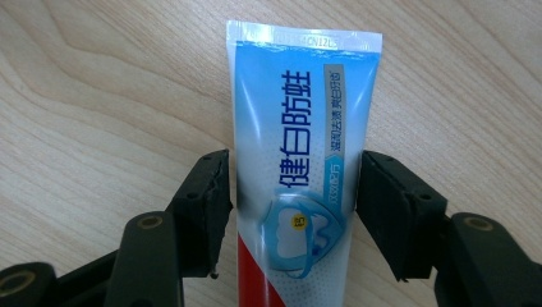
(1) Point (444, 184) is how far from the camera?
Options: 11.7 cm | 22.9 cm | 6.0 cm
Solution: 11.7 cm
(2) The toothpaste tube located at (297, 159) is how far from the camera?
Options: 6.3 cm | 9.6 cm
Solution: 9.6 cm
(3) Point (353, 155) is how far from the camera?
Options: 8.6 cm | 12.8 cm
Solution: 8.6 cm
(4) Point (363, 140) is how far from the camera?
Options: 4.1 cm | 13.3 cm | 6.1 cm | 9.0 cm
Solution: 9.0 cm
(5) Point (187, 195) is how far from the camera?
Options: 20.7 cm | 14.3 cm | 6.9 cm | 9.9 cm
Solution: 6.9 cm
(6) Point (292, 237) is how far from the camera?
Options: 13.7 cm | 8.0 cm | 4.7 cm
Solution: 8.0 cm
